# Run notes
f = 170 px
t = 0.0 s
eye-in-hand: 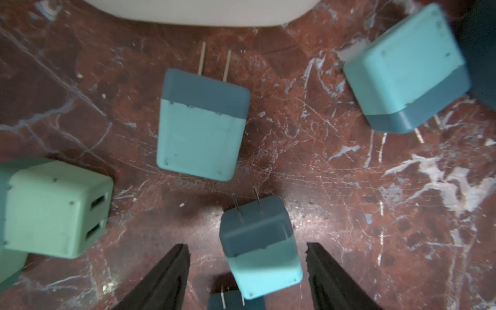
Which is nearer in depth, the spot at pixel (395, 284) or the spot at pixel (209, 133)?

the spot at pixel (209, 133)

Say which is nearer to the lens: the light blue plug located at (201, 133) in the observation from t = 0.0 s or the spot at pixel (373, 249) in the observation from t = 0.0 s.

the light blue plug located at (201, 133) in the observation from t = 0.0 s

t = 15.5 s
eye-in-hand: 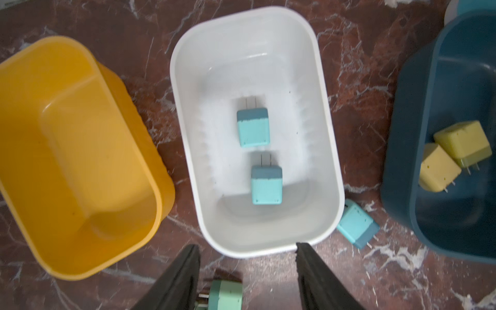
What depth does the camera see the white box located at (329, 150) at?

19.0cm

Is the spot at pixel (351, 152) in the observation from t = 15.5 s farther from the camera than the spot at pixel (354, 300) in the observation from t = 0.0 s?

yes

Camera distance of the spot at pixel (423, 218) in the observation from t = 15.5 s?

24.5cm

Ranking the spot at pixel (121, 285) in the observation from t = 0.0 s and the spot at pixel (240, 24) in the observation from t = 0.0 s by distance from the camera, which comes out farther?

the spot at pixel (121, 285) in the observation from t = 0.0 s

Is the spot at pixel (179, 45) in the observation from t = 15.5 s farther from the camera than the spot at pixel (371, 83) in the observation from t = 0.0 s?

yes

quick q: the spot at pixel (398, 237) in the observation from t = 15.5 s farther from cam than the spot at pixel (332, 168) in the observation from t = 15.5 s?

yes

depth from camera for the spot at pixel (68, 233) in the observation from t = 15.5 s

23.1cm

